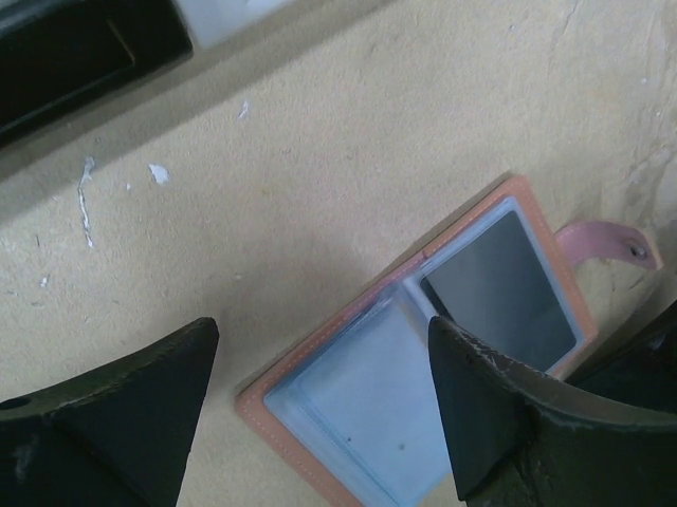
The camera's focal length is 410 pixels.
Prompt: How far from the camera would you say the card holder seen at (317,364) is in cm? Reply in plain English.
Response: The card holder seen at (317,364) sits 16.6 centimeters from the camera.

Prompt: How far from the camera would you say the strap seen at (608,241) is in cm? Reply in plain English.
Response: The strap seen at (608,241) sits 18.6 centimeters from the camera.

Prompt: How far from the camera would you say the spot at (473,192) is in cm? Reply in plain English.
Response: The spot at (473,192) sits 18.1 centimeters from the camera.

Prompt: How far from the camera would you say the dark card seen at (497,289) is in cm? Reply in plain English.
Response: The dark card seen at (497,289) sits 18.5 centimeters from the camera.

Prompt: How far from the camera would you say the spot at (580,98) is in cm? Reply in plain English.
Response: The spot at (580,98) sits 18.7 centimeters from the camera.

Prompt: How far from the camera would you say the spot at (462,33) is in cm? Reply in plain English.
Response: The spot at (462,33) sits 16.4 centimeters from the camera.

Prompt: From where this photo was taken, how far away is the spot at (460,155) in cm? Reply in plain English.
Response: Looking through the camera, the spot at (460,155) is about 17.5 centimeters away.

